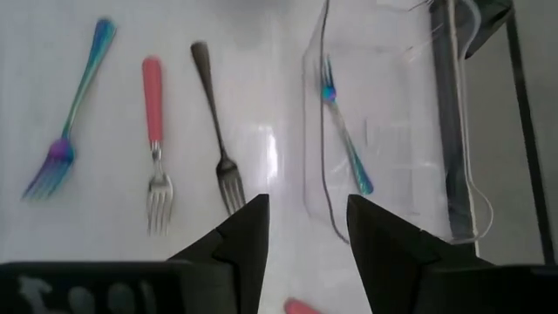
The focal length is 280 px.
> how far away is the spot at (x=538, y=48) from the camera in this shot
about 1.465m
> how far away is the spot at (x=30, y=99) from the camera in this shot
about 0.288m
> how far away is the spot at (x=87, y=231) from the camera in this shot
about 0.284m
